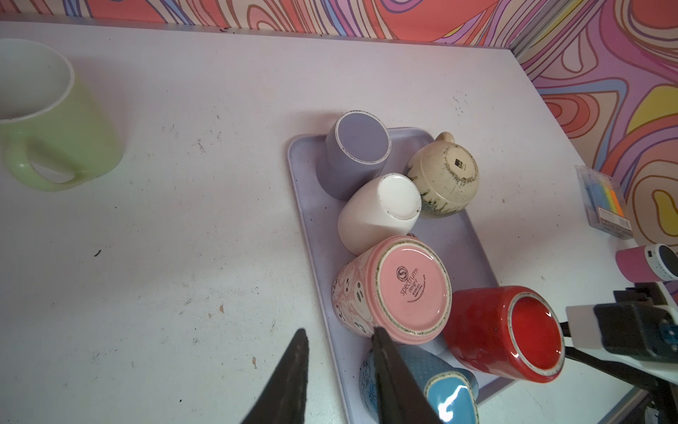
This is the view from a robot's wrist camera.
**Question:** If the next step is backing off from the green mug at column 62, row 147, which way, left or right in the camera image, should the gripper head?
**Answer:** Right.

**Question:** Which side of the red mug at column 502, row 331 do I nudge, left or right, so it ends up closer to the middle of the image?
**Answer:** Right.

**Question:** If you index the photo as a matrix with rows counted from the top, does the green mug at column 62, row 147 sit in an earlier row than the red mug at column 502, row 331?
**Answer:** Yes.

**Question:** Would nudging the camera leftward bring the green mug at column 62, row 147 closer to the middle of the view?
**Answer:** Yes.

